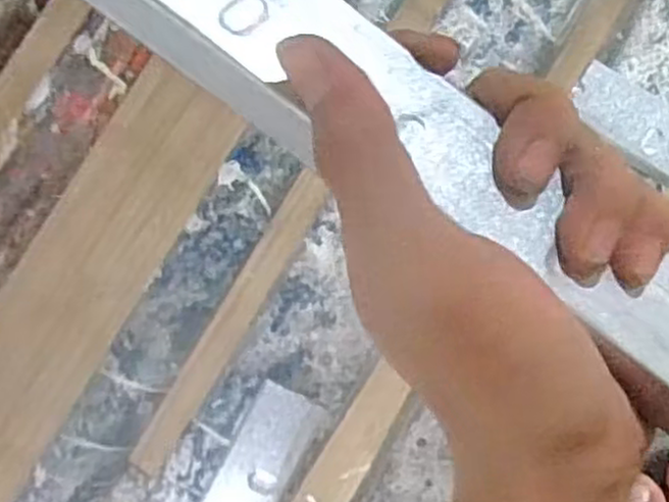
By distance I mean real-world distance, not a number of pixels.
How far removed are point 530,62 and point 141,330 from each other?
27.4 cm

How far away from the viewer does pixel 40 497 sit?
0.467 m

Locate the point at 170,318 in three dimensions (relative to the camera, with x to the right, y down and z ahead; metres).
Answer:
(-0.089, 0.037, 0.463)

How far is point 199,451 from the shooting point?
1.509 feet

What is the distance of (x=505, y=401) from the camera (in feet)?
0.542

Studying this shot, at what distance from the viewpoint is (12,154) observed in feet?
1.550

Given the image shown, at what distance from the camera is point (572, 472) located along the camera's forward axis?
172mm

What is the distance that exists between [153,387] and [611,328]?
333 millimetres

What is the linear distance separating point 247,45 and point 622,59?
0.326 metres

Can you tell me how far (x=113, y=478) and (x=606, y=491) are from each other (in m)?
0.361

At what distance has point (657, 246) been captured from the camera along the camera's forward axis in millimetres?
193

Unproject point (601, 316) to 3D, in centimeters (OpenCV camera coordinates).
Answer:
(6.7, 1.7, 18.7)

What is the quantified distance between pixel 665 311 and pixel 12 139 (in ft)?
1.290

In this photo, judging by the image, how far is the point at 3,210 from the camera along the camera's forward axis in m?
0.478

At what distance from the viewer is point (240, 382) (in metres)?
0.456

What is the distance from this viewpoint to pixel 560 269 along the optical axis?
0.622 ft

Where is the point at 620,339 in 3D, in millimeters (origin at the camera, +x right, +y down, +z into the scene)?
(72, 23, 186)

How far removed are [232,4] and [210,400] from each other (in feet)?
1.003
